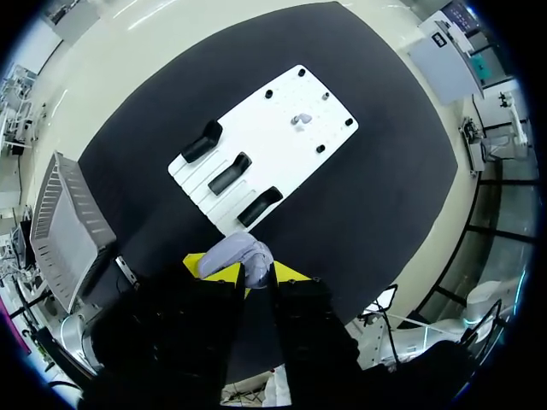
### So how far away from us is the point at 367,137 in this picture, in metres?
0.285

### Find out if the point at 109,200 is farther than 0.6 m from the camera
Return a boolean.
False

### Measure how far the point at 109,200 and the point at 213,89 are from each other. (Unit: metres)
0.276

